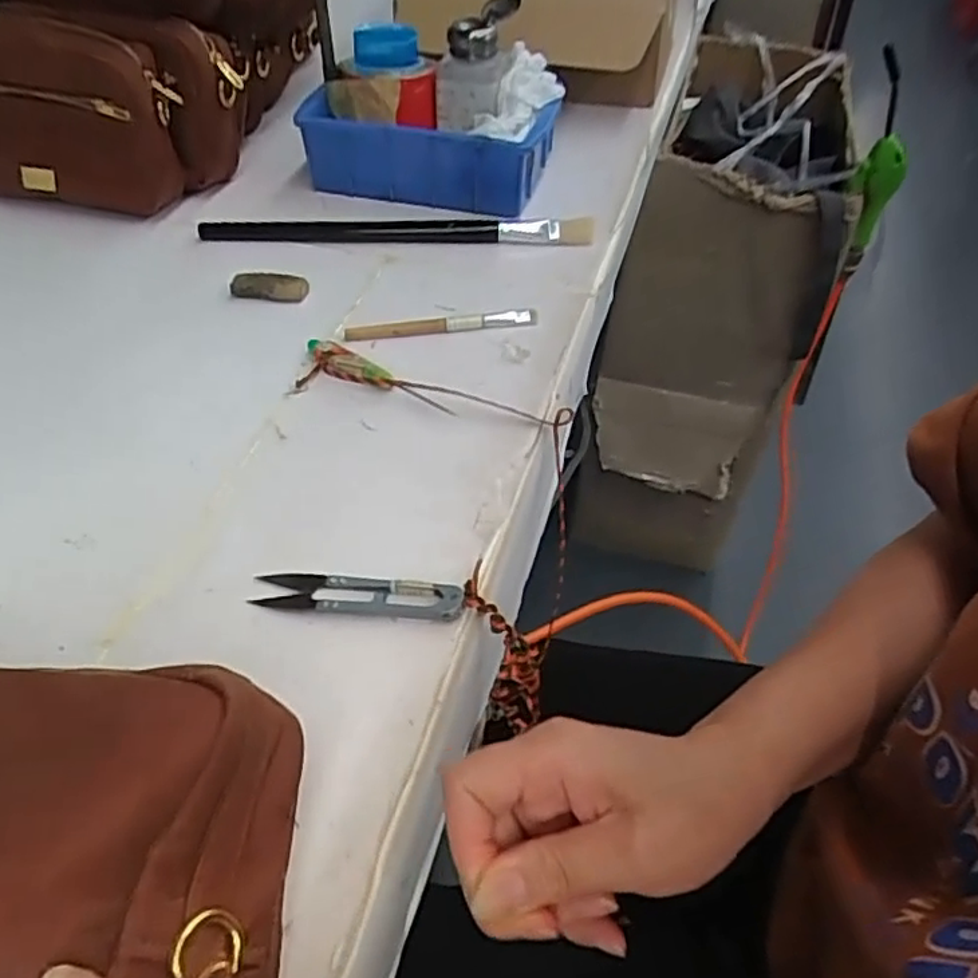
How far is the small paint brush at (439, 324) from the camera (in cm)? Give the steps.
Edge pixels: (342, 334), (536, 316)
Physical span across the view ≈ 12.9 cm
Span in pixels = √((536 − 342)² + (334 − 316)²) = 195 px
Focal length ≈ 760 px
Distance = focal length × physical span / span in pixels = 760 × 12.9 / 195 = 50.3 cm
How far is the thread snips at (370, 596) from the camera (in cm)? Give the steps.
Edge pixels: (258, 580), (466, 595)
Physical span across the view ≈ 10.2 cm
Span in pixels = √((466 − 258)² + (595 − 580)²) = 209 px
Distance = focal length × physical span / span in pixels = 760 × 10.2 / 209 = 37.1 cm
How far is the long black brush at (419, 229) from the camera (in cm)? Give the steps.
Edge pixels: (197, 232), (594, 232)
Physical span across the view ≈ 30.3 cm
Span in pixels = 594 − 197 = 397 px
Distance = focal length × physical span / span in pixels = 760 × 30.3 / 397 = 58.0 cm
